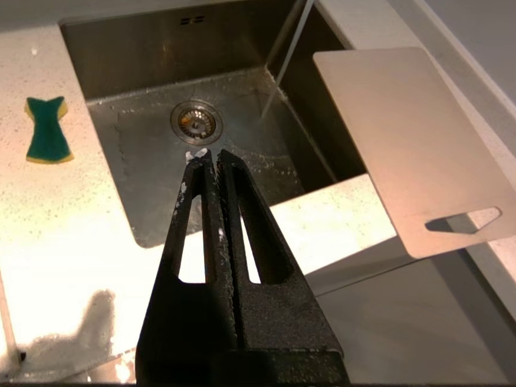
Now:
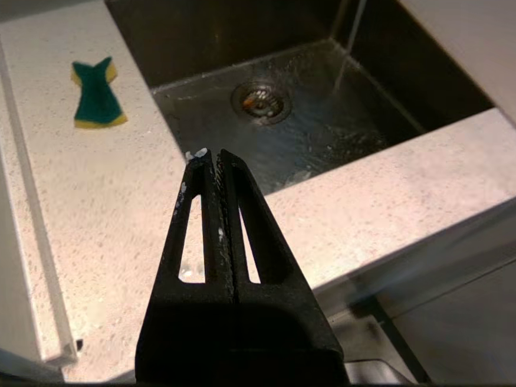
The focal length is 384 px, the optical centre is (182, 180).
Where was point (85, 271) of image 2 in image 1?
[30, 294]
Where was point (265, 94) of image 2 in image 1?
[201, 114]
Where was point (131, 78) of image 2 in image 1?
[79, 115]
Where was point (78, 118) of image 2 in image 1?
[29, 154]
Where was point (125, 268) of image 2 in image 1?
[64, 293]
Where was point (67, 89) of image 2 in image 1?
[20, 120]
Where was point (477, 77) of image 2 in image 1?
[361, 145]
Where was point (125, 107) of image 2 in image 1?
[72, 145]
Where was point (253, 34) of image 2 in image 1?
[197, 59]
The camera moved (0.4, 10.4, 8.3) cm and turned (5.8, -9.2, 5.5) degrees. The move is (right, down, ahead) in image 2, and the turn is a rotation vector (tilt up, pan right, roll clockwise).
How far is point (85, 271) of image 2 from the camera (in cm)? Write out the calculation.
Same point in image 1: (30, 294)
Lens distortion: small
Without the rotation = (30, 294) rotated by (-5.8, 9.2, -5.5) degrees = (106, 342)
Shift in y = 342 - 271 = 71 px
Pixels from centre = 342 - 180 = 162 px
Depth = (focal length * move down - pixels from centre * move ahead) / shift = (384 * 10.4 - 162 * 8.3) / 71 = (3993.6 - 1344.6) / 71 = 2649 / 71 = 37.3 cm
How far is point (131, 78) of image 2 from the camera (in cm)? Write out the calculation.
Same point in image 1: (79, 115)
Lens distortion: small
Without the rotation = (79, 115) rotated by (-5.8, 9.2, -5.5) degrees = (140, 163)
Shift in y = 163 - 78 = 85 px
Pixels from centre = 163 - 180 = -17 px
Depth = (focal length * move down - pixels from centre * move ahead) / shift = (384 * 10.4 - (-17) * 8.3) / 85 = (3993.6 - (-141.1)) / 85 = 4134.7 / 85 = 48.6 cm
